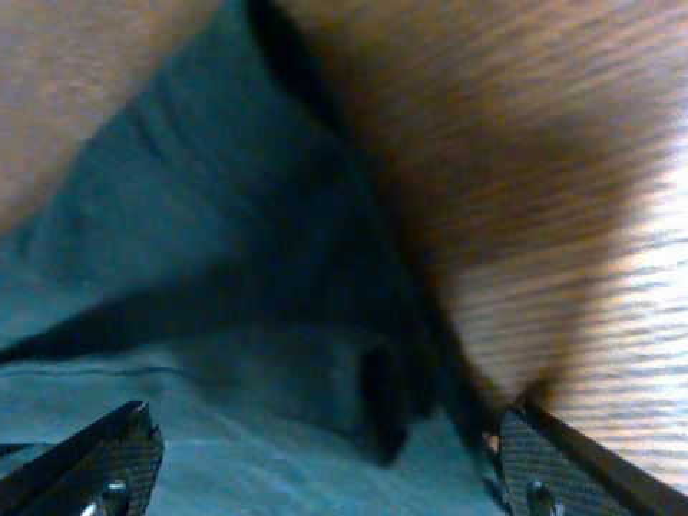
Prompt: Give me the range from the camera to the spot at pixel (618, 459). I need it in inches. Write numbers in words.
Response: Three inches.

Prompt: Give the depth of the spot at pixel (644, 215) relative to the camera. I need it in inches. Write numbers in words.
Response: Three inches.

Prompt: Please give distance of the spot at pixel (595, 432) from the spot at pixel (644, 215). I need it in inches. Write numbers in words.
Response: Two inches.

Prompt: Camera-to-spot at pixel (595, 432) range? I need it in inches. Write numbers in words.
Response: Four inches.

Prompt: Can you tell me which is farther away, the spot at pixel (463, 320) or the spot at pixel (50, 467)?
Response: The spot at pixel (463, 320).

